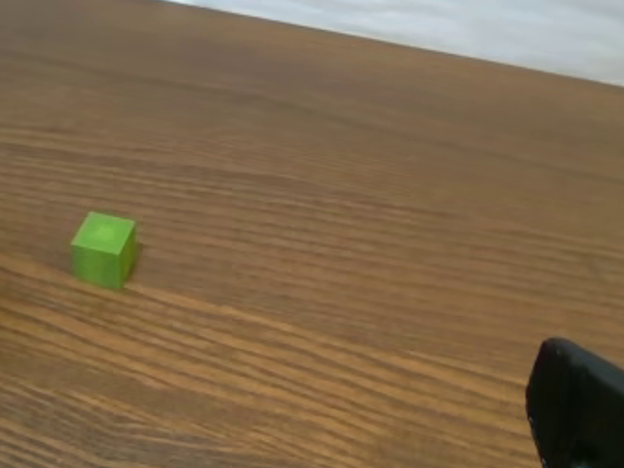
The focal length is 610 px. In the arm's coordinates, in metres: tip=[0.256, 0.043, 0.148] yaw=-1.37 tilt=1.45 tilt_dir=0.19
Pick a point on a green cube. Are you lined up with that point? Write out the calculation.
Green cube: at (104, 249)
Where the gripper would land if lowered straight down: below the image
Error right in the image ≈ -0.056 m
Error up in the image ≈ 0.173 m
Image right, in the arm's axes = (cos(yaw), sin(yaw)) = (cos(-1.37), sin(-1.37)) = (0.199, -0.980)
Image up, in the arm's axes = (-sin(yaw), cos(yaw)) = (0.980, 0.199)
Move = error right * image right + error up * image up = -0.056 * (0.199, -0.980) + 0.173 * (0.980, 0.199) = (0.158, 0.089) m
Target = tip + move = (0.256, 0.043) + (0.158, 0.089) = (0.414, 0.132) m
Length of the move = sqrt(0.158^2 + 0.089^2) = 0.181 m
Lined up (within 0.02 m)? 0.181 >= 0.02, so no
